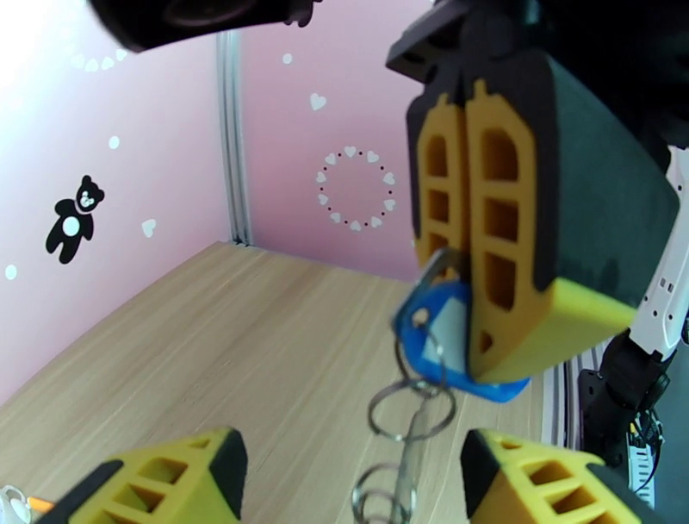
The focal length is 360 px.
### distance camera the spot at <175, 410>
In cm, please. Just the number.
37.3

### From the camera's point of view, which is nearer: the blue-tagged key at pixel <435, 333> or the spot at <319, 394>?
blue-tagged key at pixel <435, 333>

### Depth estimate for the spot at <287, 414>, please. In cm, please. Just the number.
38.3

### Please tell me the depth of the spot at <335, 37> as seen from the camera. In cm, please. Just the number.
56.8

